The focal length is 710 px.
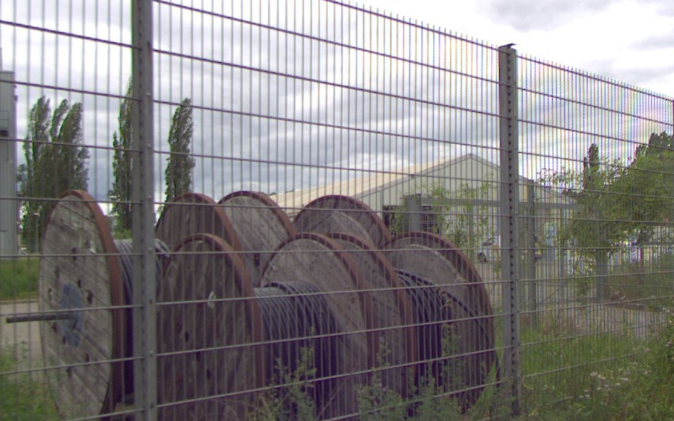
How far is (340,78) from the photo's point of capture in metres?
3.51

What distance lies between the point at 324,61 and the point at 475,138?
47.3 inches

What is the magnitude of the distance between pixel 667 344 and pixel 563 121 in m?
2.02

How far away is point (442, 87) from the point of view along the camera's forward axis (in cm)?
389

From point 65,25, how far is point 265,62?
903 mm

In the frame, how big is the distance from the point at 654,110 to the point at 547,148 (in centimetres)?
158

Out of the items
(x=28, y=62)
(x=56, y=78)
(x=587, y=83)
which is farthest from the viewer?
(x=587, y=83)

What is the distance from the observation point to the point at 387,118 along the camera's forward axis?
12.3 feet

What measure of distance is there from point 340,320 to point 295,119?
155cm

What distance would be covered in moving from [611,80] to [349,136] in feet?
8.52

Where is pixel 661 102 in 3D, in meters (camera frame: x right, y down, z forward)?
(2.66, -0.85, 5.86)

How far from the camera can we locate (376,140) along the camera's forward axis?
142 inches

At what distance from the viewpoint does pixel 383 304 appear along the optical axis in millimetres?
4229

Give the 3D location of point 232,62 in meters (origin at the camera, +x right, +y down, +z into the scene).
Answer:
(-0.45, -0.61, 3.07)

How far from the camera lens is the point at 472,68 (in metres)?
4.13

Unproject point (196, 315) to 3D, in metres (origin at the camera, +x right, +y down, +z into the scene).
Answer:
(-0.84, 0.61, 4.23)

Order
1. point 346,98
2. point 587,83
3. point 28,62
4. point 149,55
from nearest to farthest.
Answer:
point 28,62 → point 149,55 → point 346,98 → point 587,83

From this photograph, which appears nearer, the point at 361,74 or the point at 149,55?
the point at 149,55

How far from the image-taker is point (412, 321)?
467cm

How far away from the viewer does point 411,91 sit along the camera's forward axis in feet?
12.6

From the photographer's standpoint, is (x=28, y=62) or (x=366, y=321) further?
(x=366, y=321)

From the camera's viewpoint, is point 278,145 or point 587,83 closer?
point 278,145

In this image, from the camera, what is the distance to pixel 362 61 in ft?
11.7
